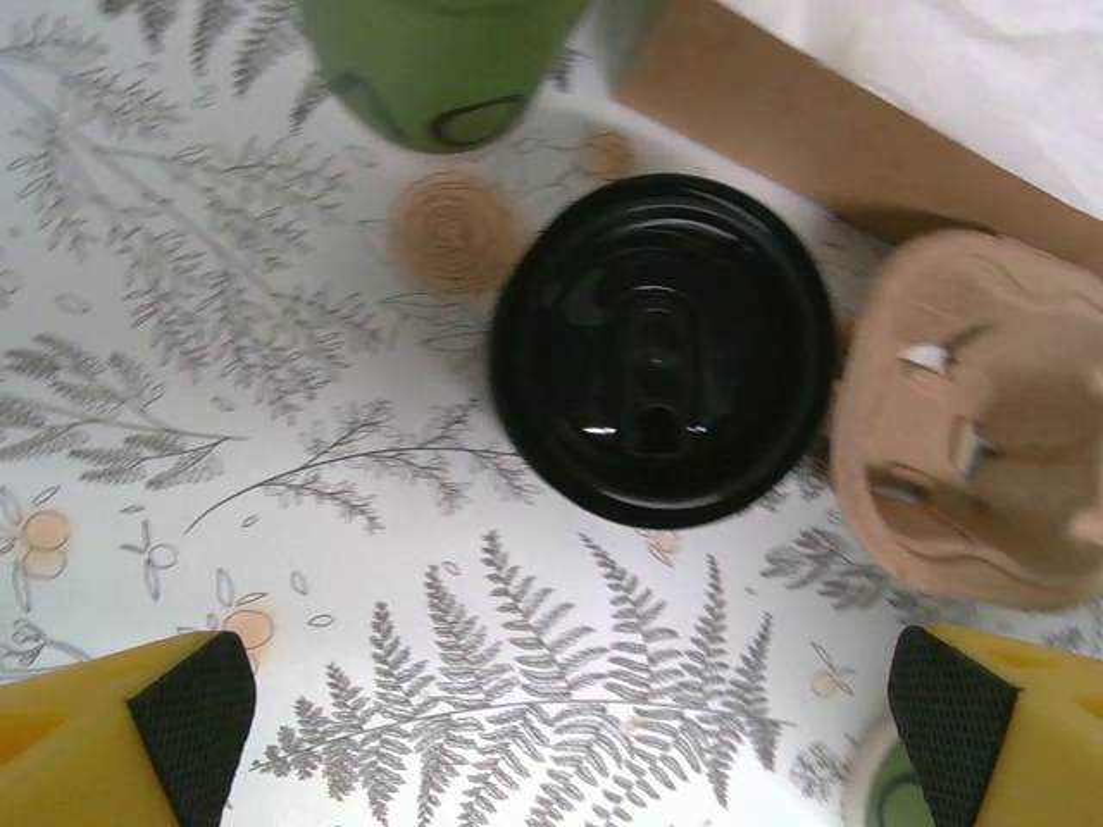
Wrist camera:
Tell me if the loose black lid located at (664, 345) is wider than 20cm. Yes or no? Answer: No.
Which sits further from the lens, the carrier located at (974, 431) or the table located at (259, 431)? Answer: The carrier.
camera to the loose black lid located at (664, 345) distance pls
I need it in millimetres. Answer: 196mm.
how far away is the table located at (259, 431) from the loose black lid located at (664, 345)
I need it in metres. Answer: 0.119m.
